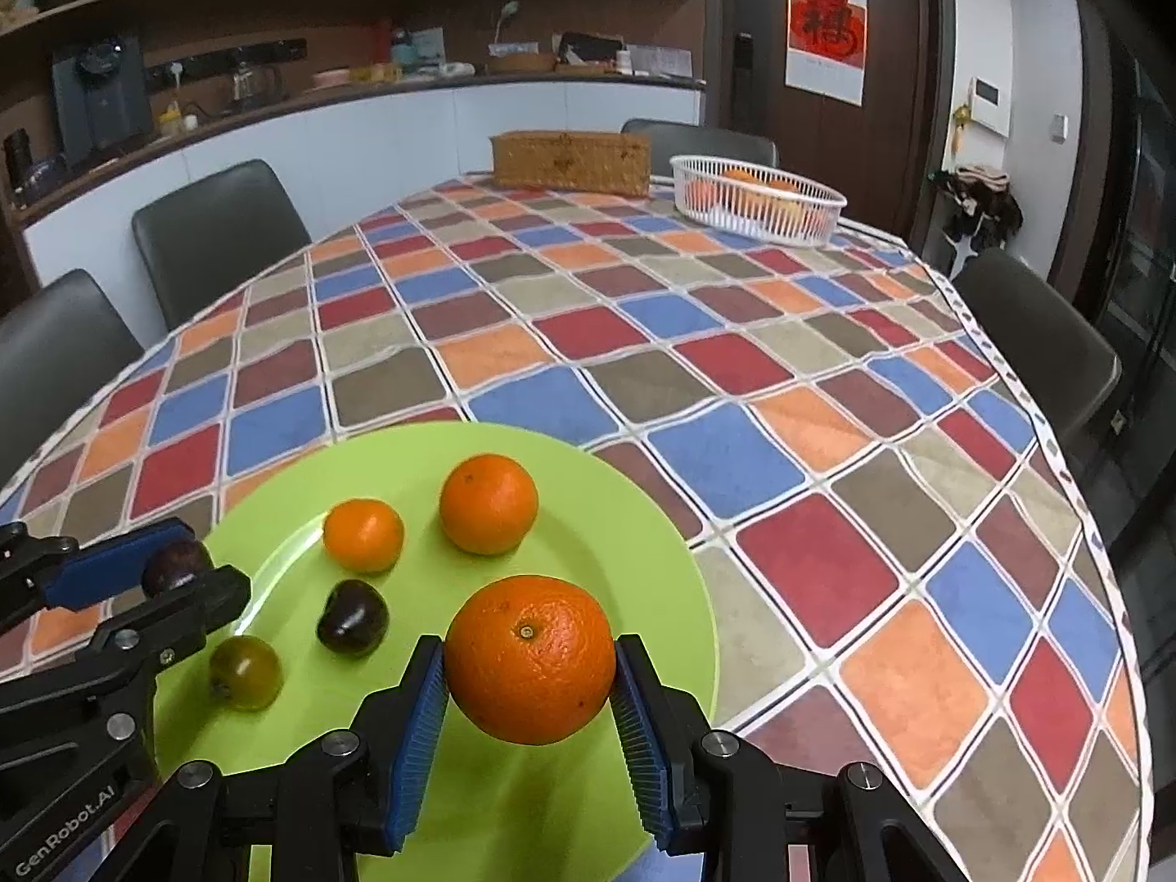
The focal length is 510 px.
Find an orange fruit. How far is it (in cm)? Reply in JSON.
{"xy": [528, 648], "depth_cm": 9.9}
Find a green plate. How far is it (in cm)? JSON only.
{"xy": [523, 833], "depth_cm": 12.9}
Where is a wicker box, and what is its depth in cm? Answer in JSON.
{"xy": [528, 160], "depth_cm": 66.9}
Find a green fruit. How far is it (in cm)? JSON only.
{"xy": [245, 677], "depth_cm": 15.1}
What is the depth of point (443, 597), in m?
0.197
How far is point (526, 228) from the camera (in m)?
0.535
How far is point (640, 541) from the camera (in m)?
0.196
